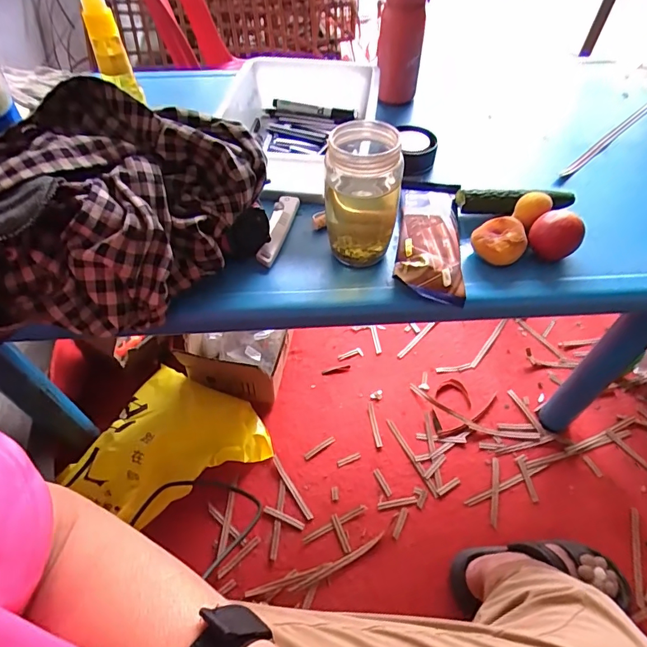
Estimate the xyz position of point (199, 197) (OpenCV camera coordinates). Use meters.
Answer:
(-0.116, -0.118, 0.421)

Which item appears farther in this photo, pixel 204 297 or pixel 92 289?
pixel 204 297

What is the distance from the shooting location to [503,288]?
484mm

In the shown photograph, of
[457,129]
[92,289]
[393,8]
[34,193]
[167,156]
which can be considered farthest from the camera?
[457,129]

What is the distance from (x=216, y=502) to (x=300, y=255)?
497mm

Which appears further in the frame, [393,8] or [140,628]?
[393,8]

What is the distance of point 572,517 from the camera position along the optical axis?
79.1 centimetres

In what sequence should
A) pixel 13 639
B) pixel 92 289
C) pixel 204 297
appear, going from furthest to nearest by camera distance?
pixel 204 297 → pixel 92 289 → pixel 13 639

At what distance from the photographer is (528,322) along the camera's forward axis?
3.437 ft

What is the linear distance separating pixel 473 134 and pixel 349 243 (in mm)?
634

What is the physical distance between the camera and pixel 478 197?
1.761 feet

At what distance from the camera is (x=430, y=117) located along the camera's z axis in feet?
2.702

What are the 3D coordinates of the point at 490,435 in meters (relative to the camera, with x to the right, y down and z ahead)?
(0.329, 0.221, 0.884)

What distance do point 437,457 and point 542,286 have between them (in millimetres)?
470

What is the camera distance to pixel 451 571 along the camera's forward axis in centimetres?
73.2

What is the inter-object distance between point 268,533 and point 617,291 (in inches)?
25.03

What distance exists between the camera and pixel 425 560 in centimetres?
74.7

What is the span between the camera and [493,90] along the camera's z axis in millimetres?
975

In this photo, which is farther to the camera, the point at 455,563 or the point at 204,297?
the point at 455,563

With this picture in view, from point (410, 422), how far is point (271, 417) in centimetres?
28.0

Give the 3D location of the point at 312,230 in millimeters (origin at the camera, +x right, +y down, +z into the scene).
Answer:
(-14, -111, 536)

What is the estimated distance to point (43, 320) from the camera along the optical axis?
36.8 cm

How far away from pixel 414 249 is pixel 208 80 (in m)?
0.451
